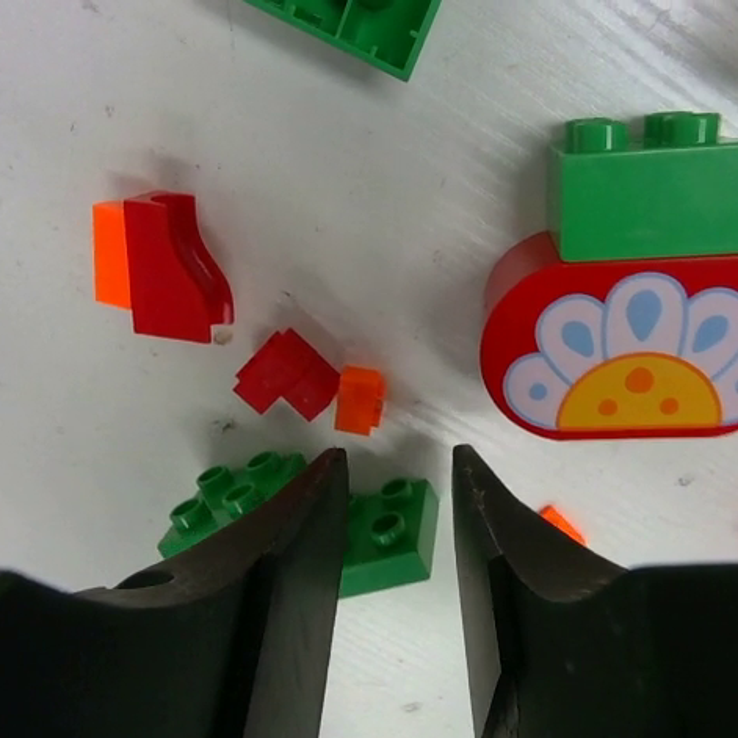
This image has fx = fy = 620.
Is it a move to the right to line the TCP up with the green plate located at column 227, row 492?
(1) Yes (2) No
2
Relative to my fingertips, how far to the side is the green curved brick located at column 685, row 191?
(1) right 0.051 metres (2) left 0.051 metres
1
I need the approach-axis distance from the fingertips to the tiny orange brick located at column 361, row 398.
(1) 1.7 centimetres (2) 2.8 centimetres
1
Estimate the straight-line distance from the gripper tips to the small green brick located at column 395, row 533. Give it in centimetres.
1.9 centimetres
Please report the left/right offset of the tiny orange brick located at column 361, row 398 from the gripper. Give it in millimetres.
left 10 millimetres
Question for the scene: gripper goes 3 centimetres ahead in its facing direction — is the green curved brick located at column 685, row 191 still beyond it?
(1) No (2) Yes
1
